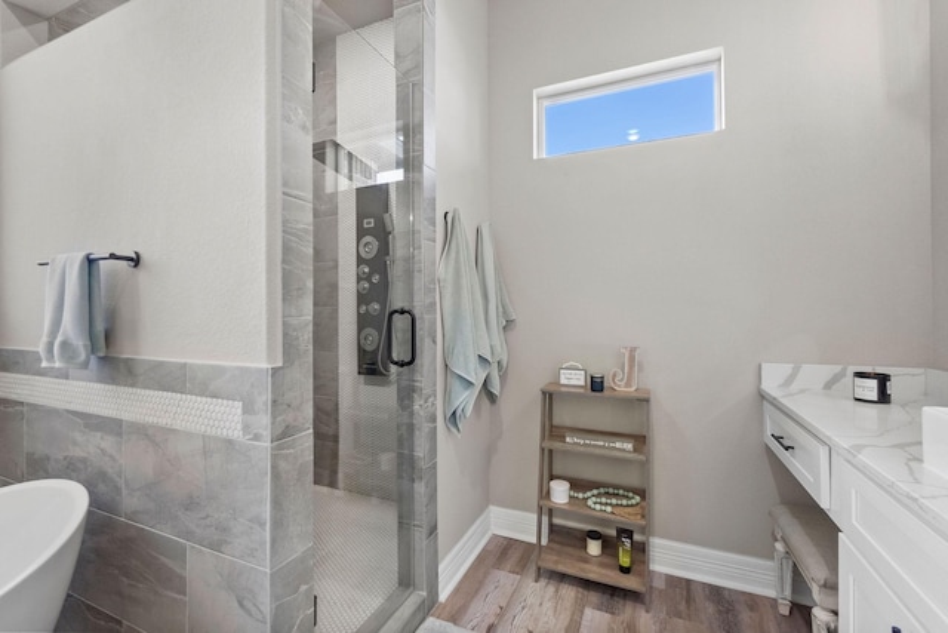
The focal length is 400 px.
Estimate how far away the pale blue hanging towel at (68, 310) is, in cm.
122.7
